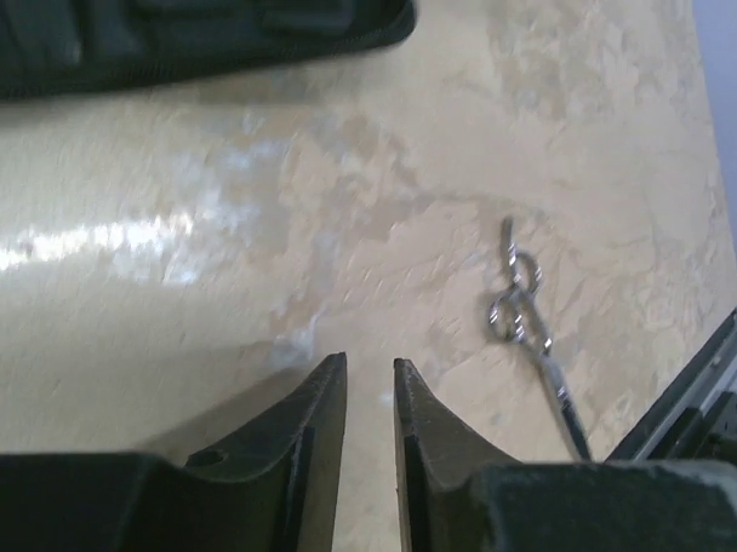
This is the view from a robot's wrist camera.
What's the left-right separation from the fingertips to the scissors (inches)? right: 2.8 in
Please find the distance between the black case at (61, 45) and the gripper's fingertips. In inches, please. 4.6 in
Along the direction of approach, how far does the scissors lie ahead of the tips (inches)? 2.7 in
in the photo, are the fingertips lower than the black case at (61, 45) yes
